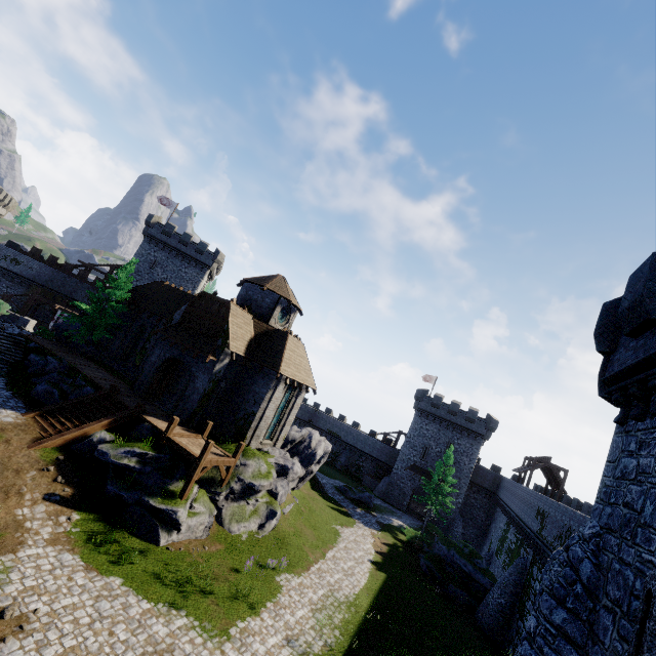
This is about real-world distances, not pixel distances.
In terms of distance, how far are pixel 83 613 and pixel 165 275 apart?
44505 mm

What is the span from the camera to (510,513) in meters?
32.5

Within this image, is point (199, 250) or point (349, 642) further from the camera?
point (199, 250)

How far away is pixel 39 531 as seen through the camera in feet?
44.0

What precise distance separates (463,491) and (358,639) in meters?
34.5

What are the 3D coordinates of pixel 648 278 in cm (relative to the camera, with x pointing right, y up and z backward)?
(779, 121, -797)

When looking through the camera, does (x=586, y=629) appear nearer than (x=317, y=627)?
Yes

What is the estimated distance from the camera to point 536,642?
783 cm

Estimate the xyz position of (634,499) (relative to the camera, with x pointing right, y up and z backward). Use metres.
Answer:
(6.69, -3.74, -7.15)

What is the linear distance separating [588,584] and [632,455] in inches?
124

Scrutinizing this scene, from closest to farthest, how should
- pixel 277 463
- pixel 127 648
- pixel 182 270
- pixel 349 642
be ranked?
pixel 127 648, pixel 349 642, pixel 277 463, pixel 182 270

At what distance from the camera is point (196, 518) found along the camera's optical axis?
695 inches

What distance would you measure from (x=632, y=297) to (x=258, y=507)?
21872 millimetres

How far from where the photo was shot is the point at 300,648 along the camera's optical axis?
45.7 feet

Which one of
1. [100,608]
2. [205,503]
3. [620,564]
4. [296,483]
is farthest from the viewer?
[296,483]

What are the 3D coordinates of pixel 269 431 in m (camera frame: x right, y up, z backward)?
(-4.72, -8.25, -26.28)

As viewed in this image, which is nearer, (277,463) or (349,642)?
(349,642)

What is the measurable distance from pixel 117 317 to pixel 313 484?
27.1m

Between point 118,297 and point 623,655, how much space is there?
115 feet

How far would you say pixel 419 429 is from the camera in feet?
163

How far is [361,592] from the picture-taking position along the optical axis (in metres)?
20.4

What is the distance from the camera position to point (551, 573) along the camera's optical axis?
8.52 m

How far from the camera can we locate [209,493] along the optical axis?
64.0 ft
